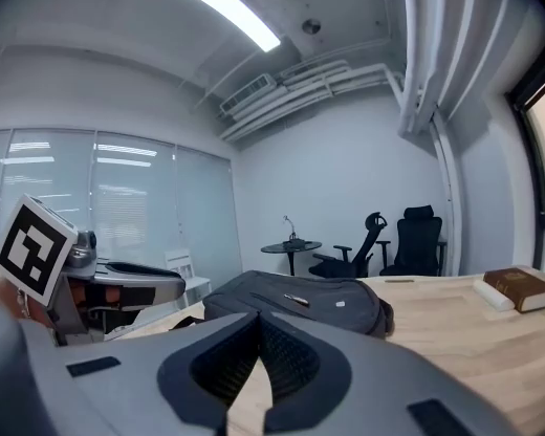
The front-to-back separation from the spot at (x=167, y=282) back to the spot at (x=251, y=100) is one hundred eighty-five centimetres.
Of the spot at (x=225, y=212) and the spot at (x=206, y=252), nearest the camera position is the spot at (x=206, y=252).
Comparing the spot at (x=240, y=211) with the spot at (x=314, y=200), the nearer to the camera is the spot at (x=314, y=200).
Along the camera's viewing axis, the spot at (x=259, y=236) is two hundred seventy-one centimetres out.
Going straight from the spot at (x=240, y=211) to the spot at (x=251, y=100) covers one hundred eighty-two centimetres.
